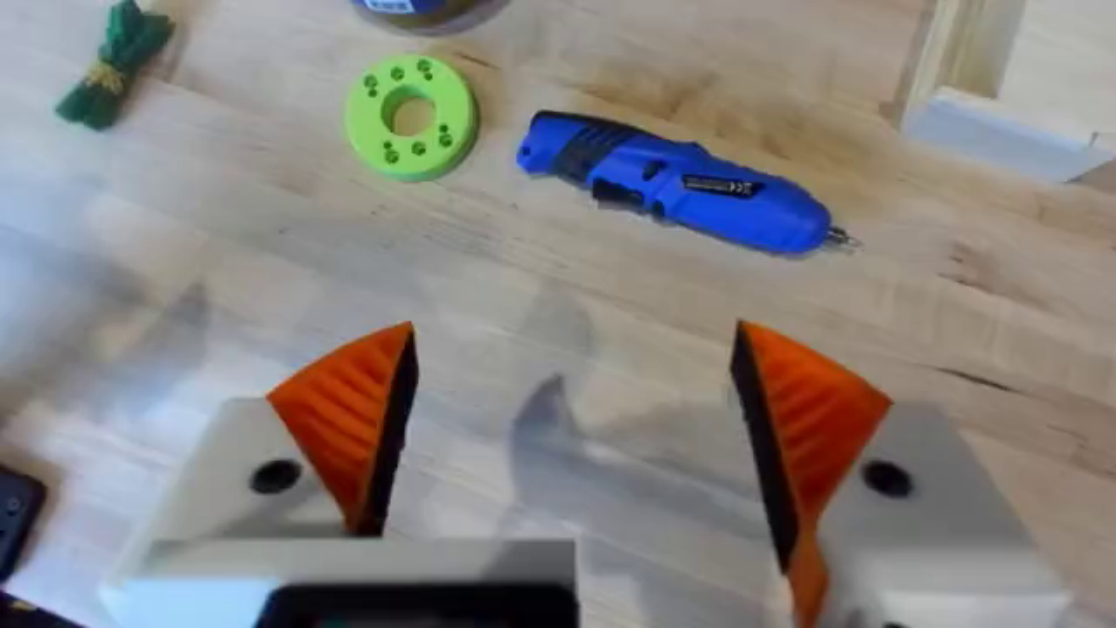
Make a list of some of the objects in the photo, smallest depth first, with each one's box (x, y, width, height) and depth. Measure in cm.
- blue electric screwdriver: [518, 112, 342, 143], 40.1 cm
- green plastic ring: [345, 54, 133, 127], 43.9 cm
- green twist tie bundle: [56, 0, 118, 131], 45.6 cm

